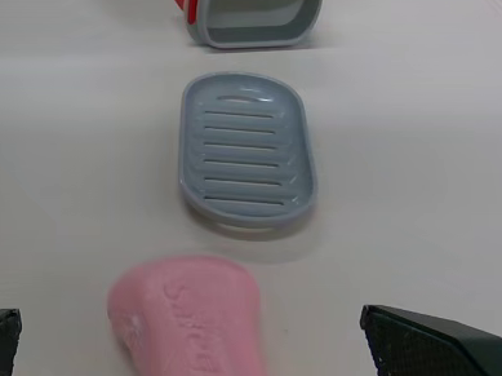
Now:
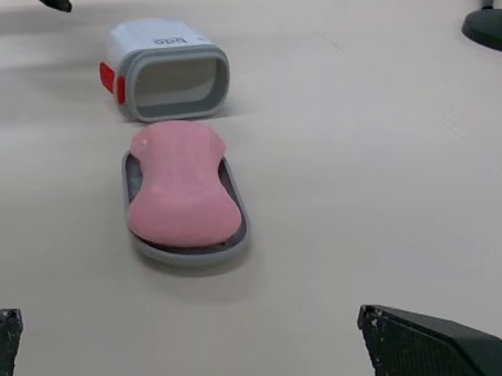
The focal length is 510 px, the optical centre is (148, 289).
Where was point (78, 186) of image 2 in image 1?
[131, 120]
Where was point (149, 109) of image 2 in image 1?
[222, 32]
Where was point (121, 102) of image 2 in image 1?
[192, 23]
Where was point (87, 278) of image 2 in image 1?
[129, 229]
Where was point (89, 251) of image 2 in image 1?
[135, 198]
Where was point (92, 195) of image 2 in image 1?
[146, 132]
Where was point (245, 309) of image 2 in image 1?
[299, 283]
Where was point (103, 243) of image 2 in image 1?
[152, 190]
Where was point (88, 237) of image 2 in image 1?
[136, 181]
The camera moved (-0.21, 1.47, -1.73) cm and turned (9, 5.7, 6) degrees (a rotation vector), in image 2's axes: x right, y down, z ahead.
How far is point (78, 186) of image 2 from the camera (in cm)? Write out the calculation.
In image 1: (131, 120)
Lens distortion: small
Without the rotation = (131, 120) rotated by (-9, -5.7, -6) degrees = (68, 209)
Disparity in y = 209 − 186 = 23 px
Pixels from centre = 209 − 289 = -80 px
Depth = (focal length × move down − pixels from centre × move ahead) / disparity = (510 × 1.47 − (-80) × (-1.73)) / 23 = (749.7 − 138.4) / 23 = 611.3 / 23 = 26.6 cm
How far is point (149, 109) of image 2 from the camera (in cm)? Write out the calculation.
In image 1: (222, 32)
Lens distortion: small
Without the rotation = (222, 32) rotated by (-9, -5.7, -6) degrees = (146, 124)
Disparity in y = 124 − 109 = 15 px
Pixels from centre = 124 − 289 = -165 px
Depth = (focal length × move down − pixels from centre × move ahead) / disparity = (510 × 1.47 − (-165) × (-1.73)) / 15 = (749.7 − 285.45) / 15 = 464.25 / 15 = 30.9 cm
